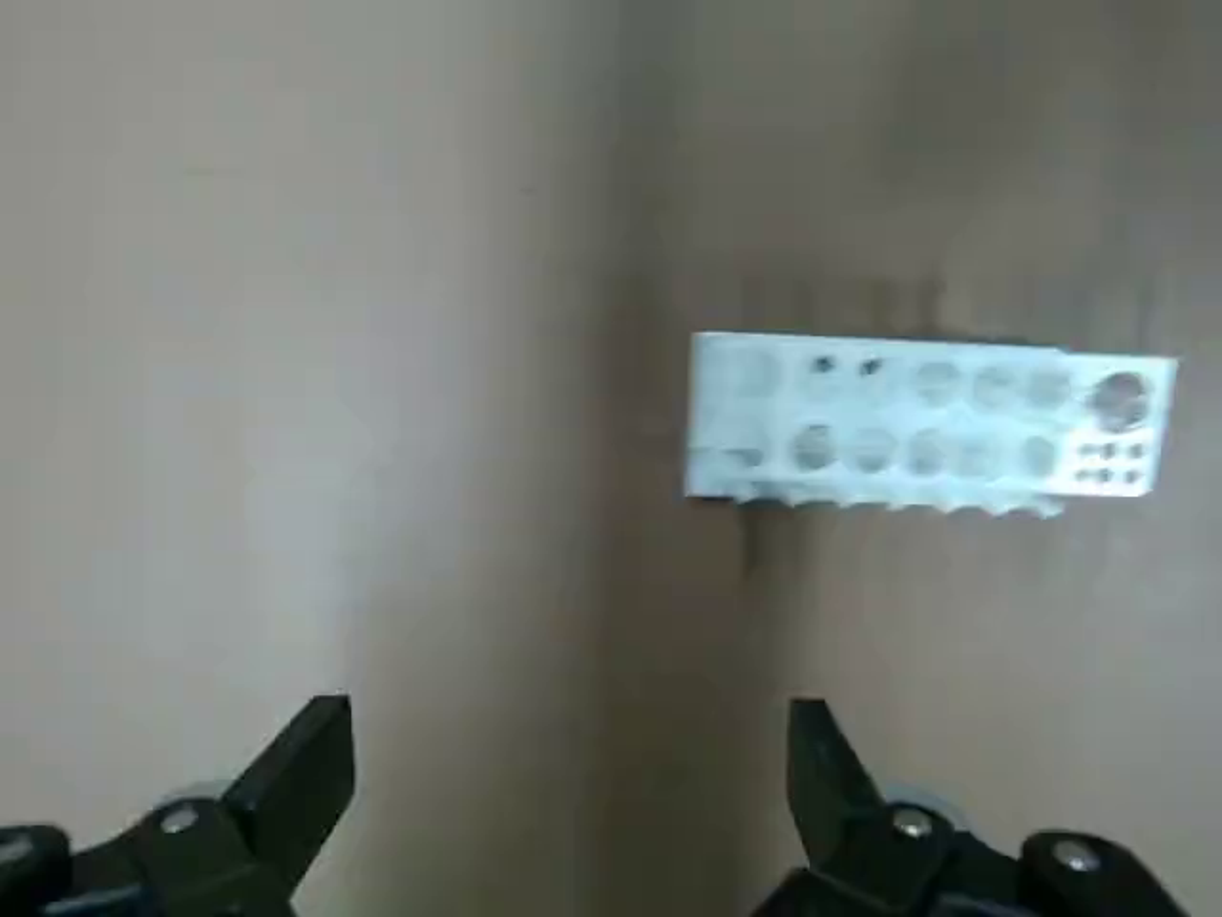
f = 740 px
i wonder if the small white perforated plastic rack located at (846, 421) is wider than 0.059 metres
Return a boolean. true
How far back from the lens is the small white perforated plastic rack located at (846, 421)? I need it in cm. 36.2 centimetres.
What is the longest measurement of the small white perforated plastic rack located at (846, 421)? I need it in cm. 23.6 centimetres.
